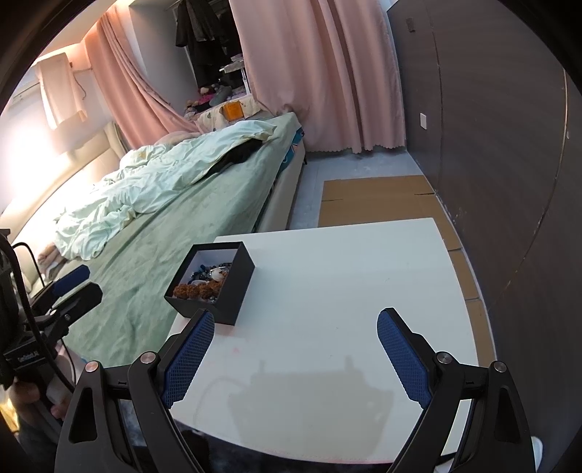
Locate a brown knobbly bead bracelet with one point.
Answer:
[198,290]

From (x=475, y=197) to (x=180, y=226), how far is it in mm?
1013

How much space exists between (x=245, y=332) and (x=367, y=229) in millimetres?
258

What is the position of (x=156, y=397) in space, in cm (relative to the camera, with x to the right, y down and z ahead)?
(-4.2, 4.5, 4.8)

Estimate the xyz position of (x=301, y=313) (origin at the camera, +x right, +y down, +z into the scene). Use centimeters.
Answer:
(0.9, 8.4, 29.4)

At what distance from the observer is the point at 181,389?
0.07 meters

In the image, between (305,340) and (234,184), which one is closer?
(305,340)

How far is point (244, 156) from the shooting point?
808 millimetres

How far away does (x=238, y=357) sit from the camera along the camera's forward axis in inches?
10.45

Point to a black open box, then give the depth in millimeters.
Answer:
(232, 291), 306 millimeters

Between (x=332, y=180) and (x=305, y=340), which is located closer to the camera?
(x=305, y=340)

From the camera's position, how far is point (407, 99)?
3.754ft

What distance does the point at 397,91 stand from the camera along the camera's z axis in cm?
114.8

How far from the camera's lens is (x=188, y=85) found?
179.1cm

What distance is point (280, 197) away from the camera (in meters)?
0.95

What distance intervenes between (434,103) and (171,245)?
126.9 centimetres

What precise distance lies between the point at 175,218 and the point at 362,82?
141.6 centimetres

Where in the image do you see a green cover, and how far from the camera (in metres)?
(163, 225), 0.601 metres

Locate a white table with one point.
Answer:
[345,283]

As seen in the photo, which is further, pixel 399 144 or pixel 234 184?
pixel 399 144

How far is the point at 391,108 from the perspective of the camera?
4.054ft
